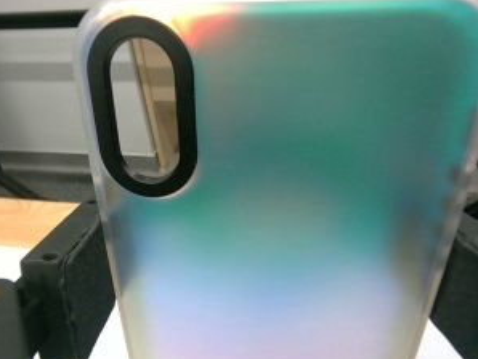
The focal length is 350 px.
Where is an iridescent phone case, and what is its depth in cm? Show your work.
Position in the image: (279, 242)
Edges: (97, 189), (462, 189)
Size in pixels = 462 - 97 = 365 px
Real size ~ 6.9 cm
Distance from the camera = focal length * real size / size in pixels = 350 * 6.9 / 365 = 6.6 cm
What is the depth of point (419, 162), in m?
0.06
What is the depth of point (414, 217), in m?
0.07
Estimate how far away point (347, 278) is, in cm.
7.5
